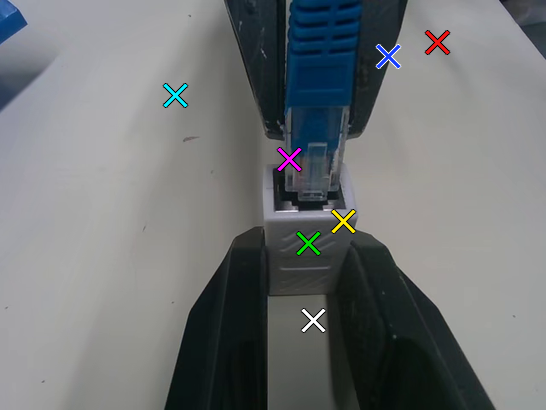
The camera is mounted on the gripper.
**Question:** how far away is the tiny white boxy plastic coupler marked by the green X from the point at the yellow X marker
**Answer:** 1.0 cm

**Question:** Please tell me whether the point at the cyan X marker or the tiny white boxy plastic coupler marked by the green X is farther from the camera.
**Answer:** the point at the cyan X marker

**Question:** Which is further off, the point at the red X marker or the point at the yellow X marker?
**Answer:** the point at the red X marker

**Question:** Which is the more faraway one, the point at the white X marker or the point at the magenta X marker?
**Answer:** the point at the white X marker

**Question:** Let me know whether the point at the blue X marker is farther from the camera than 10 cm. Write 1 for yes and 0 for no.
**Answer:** 0

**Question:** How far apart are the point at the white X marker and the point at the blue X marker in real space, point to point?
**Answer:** 6.7 cm

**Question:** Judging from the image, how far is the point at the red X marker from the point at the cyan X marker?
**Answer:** 15.3 cm

